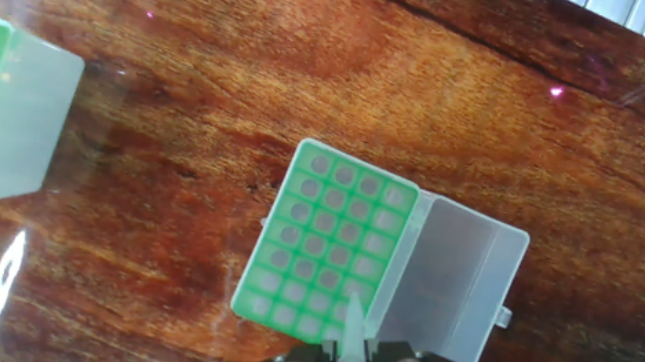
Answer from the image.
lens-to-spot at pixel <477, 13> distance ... 529 mm
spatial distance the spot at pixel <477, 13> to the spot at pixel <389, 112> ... 114 mm
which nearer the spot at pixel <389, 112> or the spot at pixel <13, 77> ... the spot at pixel <13, 77>
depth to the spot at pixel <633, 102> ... 532 mm
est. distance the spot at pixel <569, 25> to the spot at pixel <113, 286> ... 452 mm
